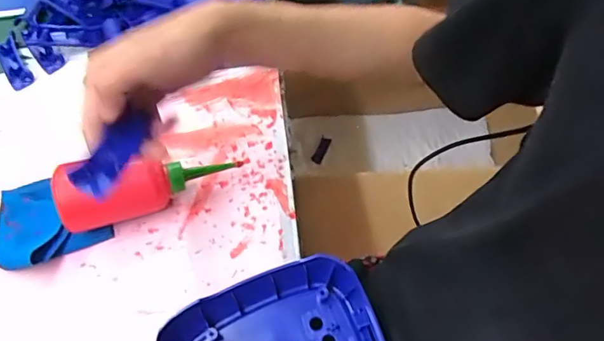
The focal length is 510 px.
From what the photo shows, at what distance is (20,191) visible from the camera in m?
0.507

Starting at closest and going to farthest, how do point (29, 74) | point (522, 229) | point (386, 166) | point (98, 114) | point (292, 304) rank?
point (522, 229) → point (98, 114) → point (292, 304) → point (29, 74) → point (386, 166)

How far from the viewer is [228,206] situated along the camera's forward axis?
508mm

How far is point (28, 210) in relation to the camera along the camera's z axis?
492mm

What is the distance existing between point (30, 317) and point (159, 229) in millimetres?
137

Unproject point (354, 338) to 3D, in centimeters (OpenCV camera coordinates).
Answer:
(4.5, 14.4, 43.4)

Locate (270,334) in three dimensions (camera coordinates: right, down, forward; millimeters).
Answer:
(-28, 143, 439)

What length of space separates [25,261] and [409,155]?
1.073 m

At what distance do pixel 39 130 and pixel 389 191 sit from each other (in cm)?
64.8

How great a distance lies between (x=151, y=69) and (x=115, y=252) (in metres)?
0.222

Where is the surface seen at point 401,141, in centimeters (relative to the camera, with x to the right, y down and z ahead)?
(27.5, -8.0, 139.3)

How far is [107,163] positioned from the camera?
1.124 feet

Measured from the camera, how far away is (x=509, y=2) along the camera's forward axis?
0.330 metres

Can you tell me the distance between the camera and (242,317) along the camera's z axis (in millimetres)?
449

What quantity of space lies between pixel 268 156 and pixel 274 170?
0.018 m

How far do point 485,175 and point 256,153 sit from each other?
0.586 metres

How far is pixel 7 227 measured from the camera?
480 millimetres

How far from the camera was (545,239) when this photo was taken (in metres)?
0.261

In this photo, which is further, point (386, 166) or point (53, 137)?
point (386, 166)

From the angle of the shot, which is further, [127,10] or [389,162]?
[389,162]

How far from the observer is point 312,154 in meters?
1.386

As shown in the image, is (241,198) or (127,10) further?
(127,10)

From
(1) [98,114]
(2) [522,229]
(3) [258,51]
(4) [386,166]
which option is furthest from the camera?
(4) [386,166]
